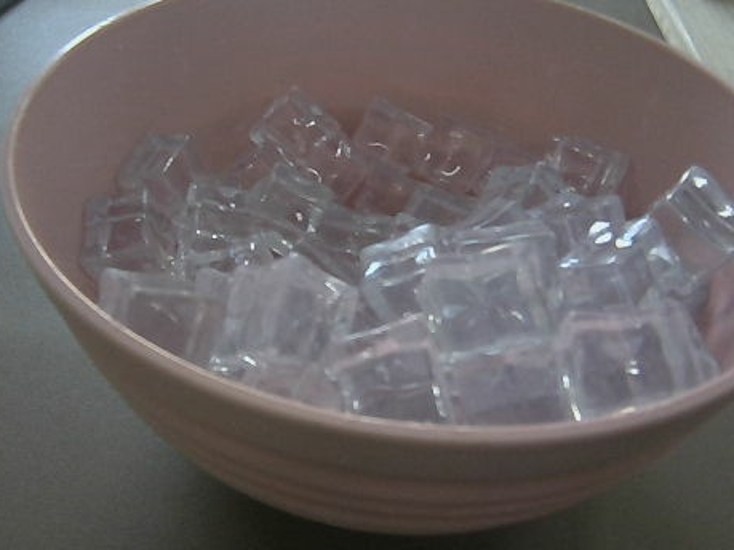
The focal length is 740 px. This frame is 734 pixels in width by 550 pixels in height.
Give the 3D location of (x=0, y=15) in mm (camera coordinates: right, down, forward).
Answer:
(-216, -153, 432)

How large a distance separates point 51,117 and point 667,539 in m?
0.208

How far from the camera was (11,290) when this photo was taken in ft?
0.877

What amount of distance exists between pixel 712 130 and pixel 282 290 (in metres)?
0.140

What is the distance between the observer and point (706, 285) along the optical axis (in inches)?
7.68

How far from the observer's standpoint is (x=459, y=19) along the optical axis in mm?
267

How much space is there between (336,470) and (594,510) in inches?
4.81

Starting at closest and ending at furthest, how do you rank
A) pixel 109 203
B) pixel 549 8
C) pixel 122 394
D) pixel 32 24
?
pixel 122 394
pixel 109 203
pixel 549 8
pixel 32 24

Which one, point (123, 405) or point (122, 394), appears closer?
point (122, 394)

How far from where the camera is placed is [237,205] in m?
0.229

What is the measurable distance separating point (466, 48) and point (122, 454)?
181mm

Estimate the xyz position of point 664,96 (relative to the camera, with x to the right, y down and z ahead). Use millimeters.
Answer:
(93, -56, 237)

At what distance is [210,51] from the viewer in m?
0.246

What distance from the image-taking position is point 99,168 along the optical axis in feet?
0.700

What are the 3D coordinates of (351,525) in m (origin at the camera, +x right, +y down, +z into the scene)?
(-0.003, 0.054, 0.159)

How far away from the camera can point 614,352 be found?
0.151m

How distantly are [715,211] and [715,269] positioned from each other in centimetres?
1.5

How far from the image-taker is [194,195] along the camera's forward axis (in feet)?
0.749

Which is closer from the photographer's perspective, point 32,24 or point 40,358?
point 40,358

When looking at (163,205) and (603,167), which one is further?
(603,167)

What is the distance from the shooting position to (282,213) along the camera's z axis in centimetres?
23.6

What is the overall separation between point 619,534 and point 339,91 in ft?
0.573

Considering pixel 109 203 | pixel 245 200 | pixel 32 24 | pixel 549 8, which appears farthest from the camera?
pixel 32 24
